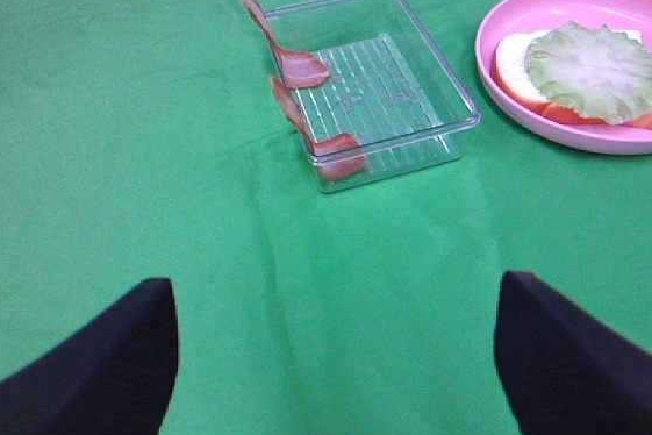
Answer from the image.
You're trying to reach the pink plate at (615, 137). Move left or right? right
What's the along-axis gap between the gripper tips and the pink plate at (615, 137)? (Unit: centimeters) about 30.7 centimeters
